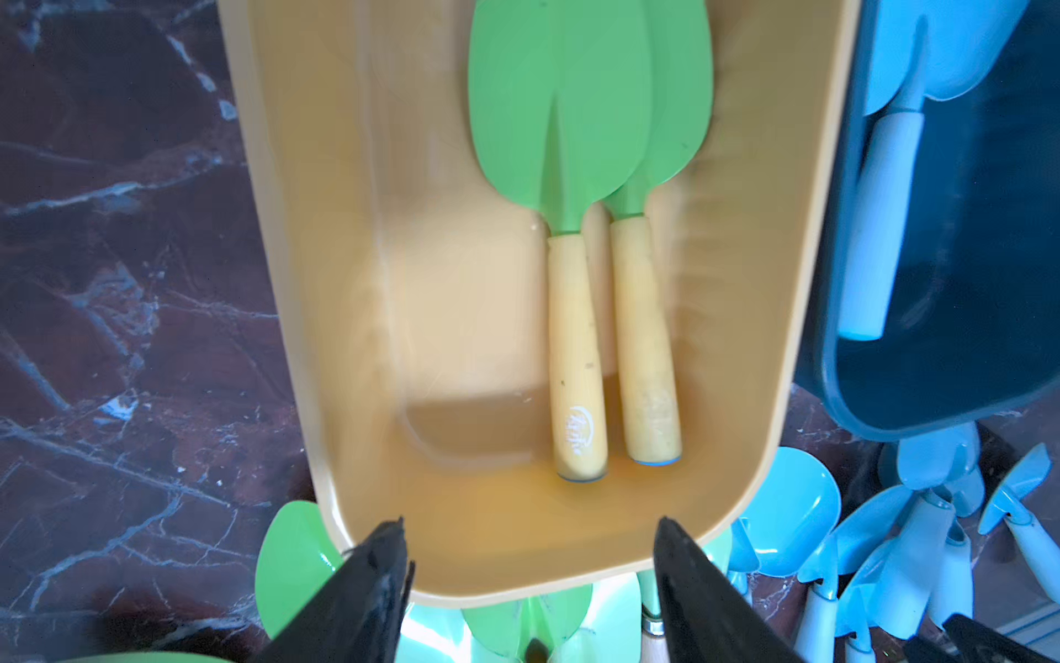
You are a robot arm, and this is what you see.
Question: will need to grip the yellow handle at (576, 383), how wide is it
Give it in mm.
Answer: 21 mm

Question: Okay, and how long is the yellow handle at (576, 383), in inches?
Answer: 3.8 in

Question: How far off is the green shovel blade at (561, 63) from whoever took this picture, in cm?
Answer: 13.4 cm

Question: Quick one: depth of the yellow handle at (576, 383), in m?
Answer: 0.154 m

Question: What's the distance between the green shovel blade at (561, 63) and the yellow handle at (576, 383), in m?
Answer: 0.113 m

